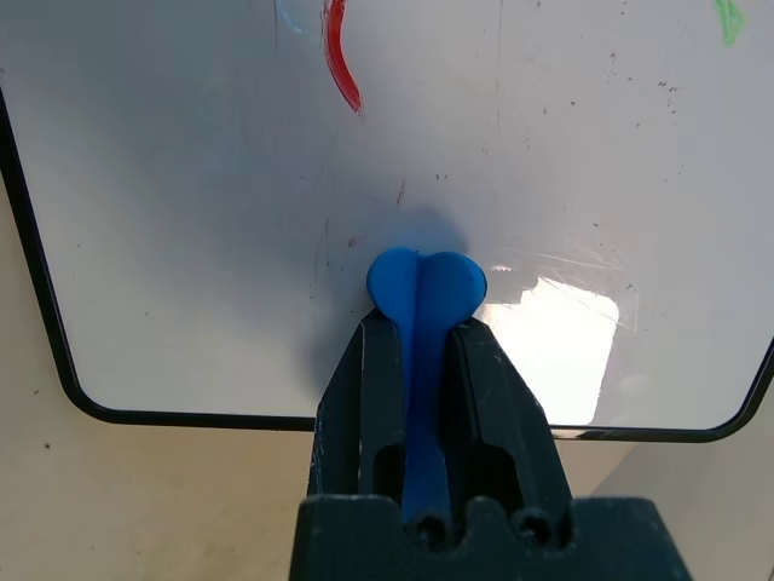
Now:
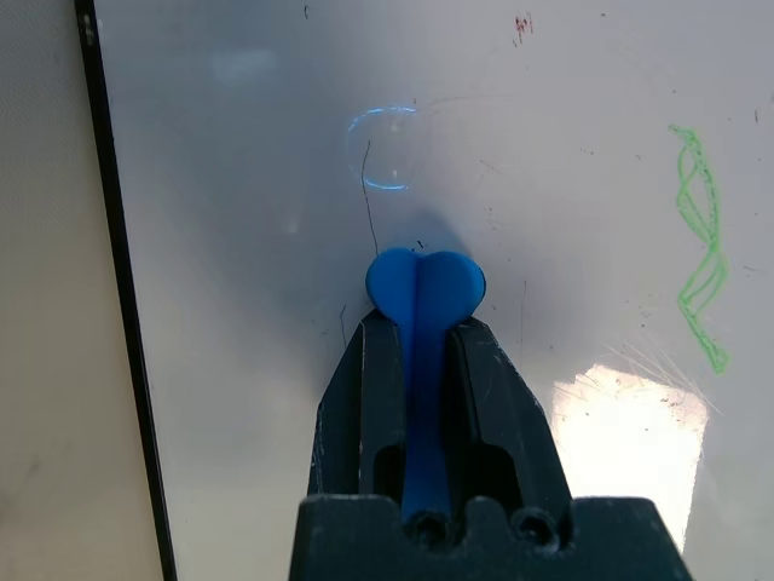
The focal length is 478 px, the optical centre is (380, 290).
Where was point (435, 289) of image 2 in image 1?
moved
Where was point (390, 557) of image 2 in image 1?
on the gripper
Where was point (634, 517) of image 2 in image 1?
on the gripper
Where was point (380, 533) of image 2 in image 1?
on the gripper
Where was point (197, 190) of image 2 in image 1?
out of view
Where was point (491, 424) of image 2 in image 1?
on the gripper
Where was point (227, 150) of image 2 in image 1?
out of view
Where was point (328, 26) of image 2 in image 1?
out of view
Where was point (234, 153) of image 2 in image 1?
out of view
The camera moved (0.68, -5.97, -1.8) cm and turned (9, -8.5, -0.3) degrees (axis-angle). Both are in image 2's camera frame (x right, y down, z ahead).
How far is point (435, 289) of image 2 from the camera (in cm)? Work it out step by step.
Same point in image 1: it moved, so can't triangulate
Depth: about 11.1 cm
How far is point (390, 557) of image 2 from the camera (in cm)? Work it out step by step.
Same point in image 1: it moves with the camera, so can't triangulate
Depth: about 5.6 cm
